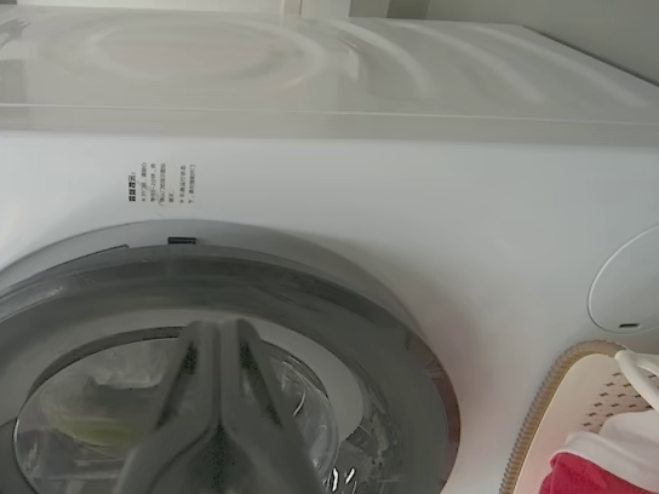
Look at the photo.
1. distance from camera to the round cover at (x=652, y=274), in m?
0.490 meters
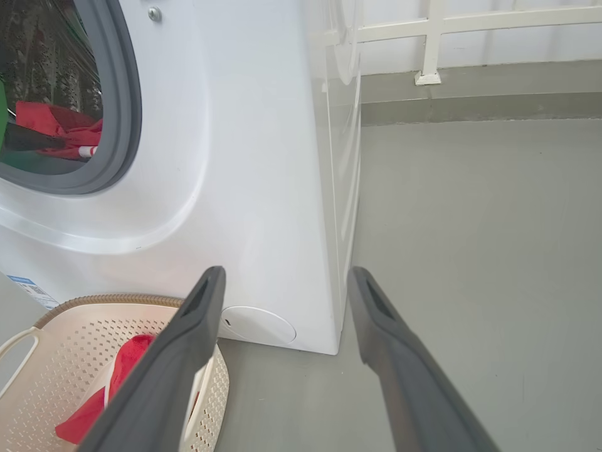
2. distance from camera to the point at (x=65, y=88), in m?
0.490 meters
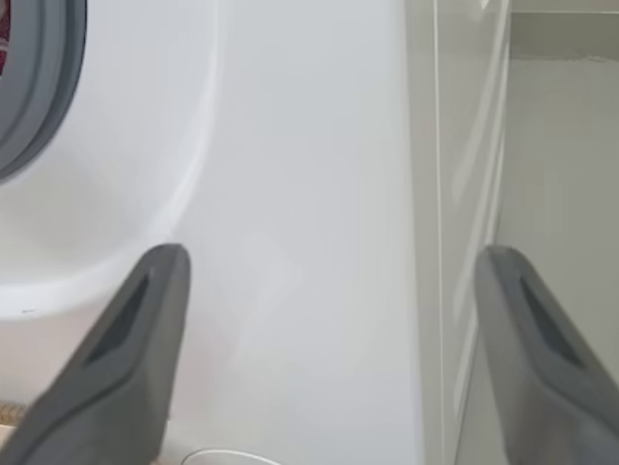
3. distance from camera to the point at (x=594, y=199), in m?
0.701 meters
